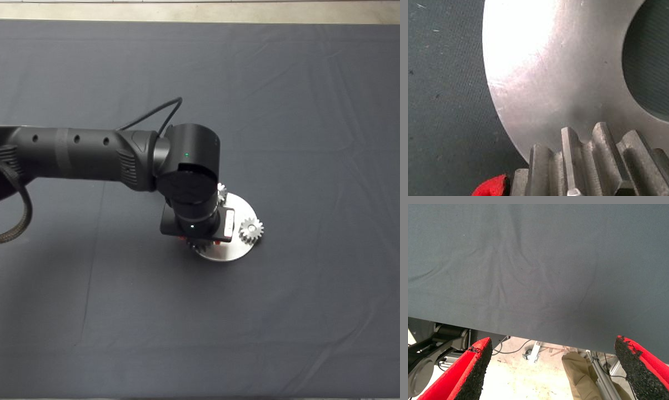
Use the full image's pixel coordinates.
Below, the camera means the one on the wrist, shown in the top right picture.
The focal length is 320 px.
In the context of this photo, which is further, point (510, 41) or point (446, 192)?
point (446, 192)

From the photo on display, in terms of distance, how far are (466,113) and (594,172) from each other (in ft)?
0.192

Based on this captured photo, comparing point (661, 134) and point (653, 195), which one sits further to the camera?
point (661, 134)

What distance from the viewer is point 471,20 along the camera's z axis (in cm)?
10.5

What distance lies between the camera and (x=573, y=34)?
0.101m

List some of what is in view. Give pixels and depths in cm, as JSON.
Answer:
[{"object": "round metal plate", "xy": [561, 51], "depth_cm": 10.3}]

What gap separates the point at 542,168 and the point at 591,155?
0.52 inches

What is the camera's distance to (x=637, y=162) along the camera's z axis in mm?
77

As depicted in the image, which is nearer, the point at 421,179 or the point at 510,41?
the point at 510,41

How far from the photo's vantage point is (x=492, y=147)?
121 mm

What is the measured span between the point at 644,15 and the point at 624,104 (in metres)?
0.030

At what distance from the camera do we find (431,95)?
4.51 inches

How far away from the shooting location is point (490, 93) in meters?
0.109

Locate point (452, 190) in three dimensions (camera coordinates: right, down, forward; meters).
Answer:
(-0.034, 0.037, 0.129)

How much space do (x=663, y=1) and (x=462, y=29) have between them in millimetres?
66

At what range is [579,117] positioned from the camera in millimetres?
110

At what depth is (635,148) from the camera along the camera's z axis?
0.084 m

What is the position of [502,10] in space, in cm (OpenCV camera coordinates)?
(-1.1, -2.6, 9.9)
